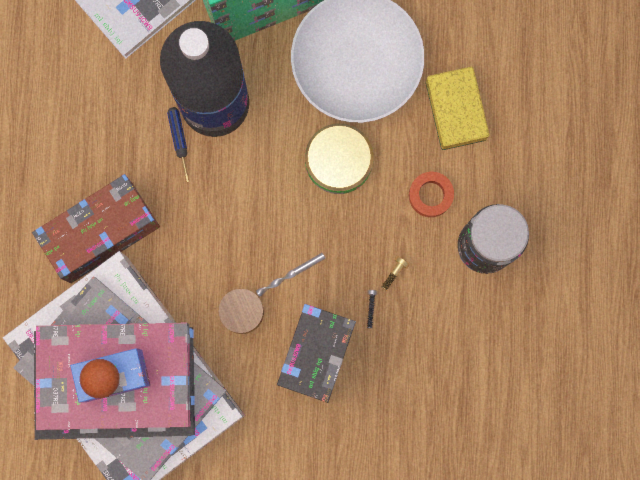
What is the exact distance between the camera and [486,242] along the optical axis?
163.3cm

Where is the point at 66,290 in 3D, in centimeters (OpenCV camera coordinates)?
(-30.2, 6.0, 169.4)

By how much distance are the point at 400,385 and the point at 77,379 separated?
42.0cm

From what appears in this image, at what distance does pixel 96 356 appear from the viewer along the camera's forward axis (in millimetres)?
1610

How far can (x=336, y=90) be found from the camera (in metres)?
1.80

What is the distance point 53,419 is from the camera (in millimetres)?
1602

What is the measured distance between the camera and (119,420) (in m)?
1.60

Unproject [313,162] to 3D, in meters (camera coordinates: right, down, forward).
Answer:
(-0.008, -0.096, 1.755)

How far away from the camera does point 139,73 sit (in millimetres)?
1803

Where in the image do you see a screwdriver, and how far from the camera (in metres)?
(178, 136), 1.779 metres

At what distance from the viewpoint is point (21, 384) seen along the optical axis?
5.774 ft

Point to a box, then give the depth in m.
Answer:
(96, 229), 1.705 m

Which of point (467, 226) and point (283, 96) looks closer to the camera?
point (467, 226)

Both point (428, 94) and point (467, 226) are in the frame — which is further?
point (428, 94)

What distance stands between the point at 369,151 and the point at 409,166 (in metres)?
0.06

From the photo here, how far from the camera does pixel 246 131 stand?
179.5cm

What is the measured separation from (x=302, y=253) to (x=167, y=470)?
317 mm

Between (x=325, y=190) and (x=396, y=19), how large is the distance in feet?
0.76
